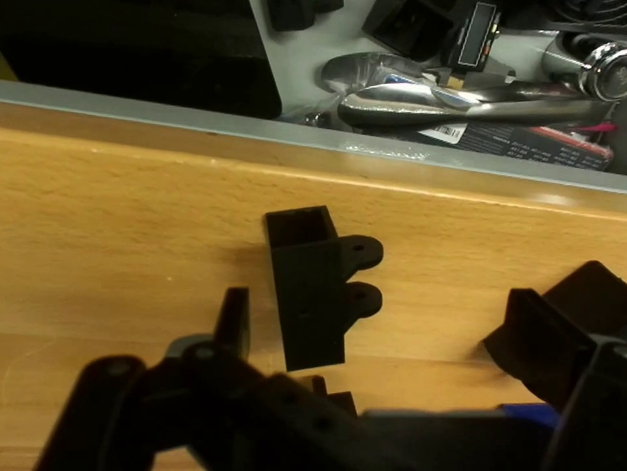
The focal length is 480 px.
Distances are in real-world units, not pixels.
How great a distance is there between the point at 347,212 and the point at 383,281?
5.1 centimetres

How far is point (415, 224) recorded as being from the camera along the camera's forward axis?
252mm

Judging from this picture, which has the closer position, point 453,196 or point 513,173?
point 453,196

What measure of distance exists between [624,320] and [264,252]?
18.7cm

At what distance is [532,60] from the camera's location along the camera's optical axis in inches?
14.77

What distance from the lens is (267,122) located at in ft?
0.921

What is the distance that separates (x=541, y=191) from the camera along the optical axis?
27.5cm

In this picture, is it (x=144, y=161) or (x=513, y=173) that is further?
(x=513, y=173)

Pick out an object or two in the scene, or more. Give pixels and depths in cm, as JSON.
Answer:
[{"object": "block", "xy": [600, 294], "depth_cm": 27.0}]

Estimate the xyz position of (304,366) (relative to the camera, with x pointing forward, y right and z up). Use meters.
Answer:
(0.243, -0.005, -0.067)

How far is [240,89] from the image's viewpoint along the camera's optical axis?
0.317m

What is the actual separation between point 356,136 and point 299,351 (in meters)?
0.136

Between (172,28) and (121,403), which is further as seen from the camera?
(172,28)

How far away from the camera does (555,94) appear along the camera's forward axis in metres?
0.366

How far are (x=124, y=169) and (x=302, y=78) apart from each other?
180mm

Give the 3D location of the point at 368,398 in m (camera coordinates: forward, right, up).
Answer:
(0.320, 0.036, -0.108)

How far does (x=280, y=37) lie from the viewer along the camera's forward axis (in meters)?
0.333

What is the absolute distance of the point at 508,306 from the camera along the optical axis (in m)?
0.164
